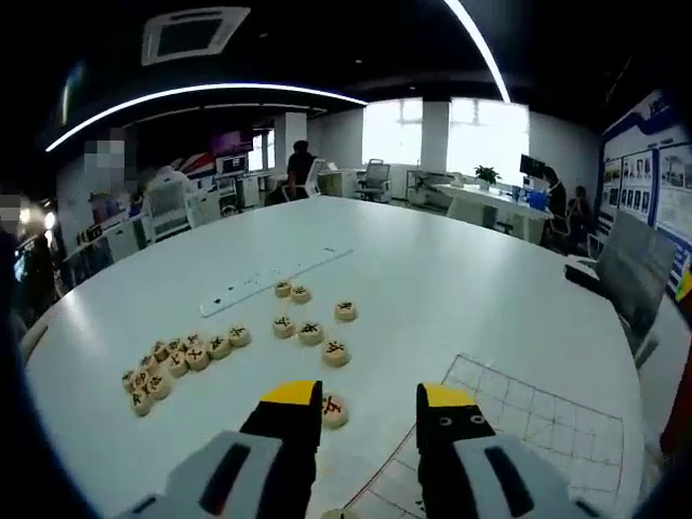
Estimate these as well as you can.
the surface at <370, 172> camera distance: 3.964m
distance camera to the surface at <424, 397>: 0.088m
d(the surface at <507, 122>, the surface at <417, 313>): 4.869m
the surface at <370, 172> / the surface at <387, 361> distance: 4.303m
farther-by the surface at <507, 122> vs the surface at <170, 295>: 2.630m
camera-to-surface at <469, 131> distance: 3.485m
